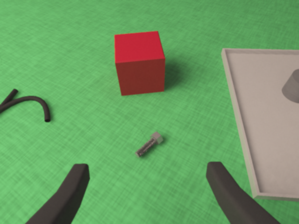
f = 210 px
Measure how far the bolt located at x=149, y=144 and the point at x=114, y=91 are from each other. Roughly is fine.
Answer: 101 mm
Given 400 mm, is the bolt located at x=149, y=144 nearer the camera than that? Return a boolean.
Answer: true
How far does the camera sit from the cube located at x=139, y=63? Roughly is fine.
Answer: 237 mm
